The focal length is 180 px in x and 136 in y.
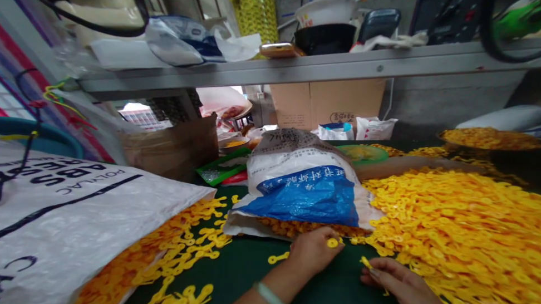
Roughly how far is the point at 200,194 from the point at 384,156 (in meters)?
0.710

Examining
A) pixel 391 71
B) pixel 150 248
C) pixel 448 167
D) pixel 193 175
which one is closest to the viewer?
pixel 391 71

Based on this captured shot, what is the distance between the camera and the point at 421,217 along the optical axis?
1.088 feet

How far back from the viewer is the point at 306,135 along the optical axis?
586 mm

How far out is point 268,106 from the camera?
7.898ft

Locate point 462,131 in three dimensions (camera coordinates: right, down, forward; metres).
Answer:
(0.950, -0.136, 0.747)

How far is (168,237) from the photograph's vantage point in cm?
47.1

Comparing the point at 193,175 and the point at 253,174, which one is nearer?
the point at 253,174

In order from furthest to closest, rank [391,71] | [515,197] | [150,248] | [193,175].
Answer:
[193,175]
[150,248]
[515,197]
[391,71]

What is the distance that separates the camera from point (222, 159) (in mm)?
825

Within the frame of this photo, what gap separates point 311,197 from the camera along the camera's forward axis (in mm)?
353

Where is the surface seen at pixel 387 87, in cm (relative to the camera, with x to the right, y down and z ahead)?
(129.8, -95.0, 182.0)

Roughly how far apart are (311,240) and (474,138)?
0.928 meters

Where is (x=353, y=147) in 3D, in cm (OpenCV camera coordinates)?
(47.8, -3.2, 94.7)

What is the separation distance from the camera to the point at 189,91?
2.595 ft

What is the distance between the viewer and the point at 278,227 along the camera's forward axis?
0.446 meters

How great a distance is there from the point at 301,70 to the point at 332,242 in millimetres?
426

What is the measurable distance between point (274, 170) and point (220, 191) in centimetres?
34.6

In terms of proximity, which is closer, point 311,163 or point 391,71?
point 391,71

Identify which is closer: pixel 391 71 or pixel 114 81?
pixel 391 71

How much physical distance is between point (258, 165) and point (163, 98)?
52.8cm

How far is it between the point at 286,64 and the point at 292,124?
221.4 centimetres

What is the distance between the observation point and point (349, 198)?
0.387m
